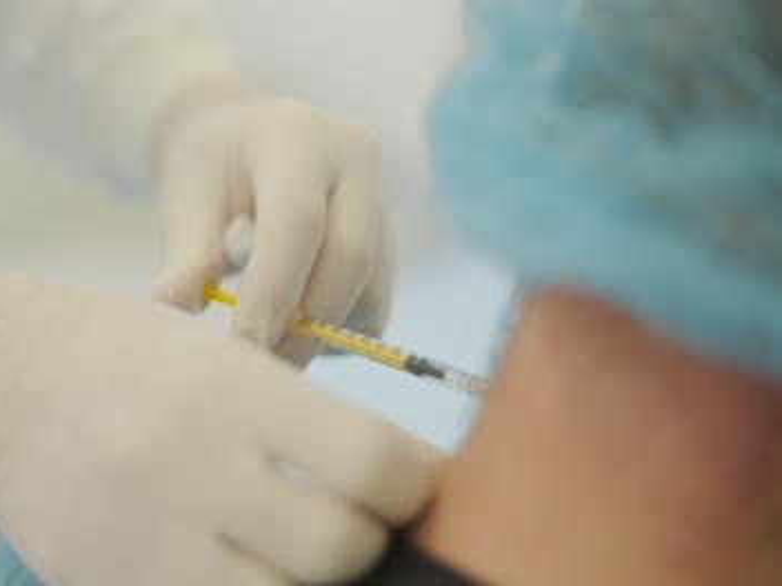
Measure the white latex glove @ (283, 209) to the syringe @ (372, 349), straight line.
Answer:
6.5 cm
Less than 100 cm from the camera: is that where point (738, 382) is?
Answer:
yes
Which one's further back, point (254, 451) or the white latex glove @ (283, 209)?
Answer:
the white latex glove @ (283, 209)
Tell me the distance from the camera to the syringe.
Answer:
60.3 cm
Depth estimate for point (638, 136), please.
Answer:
42.9 cm
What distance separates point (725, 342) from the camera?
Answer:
42.6 cm
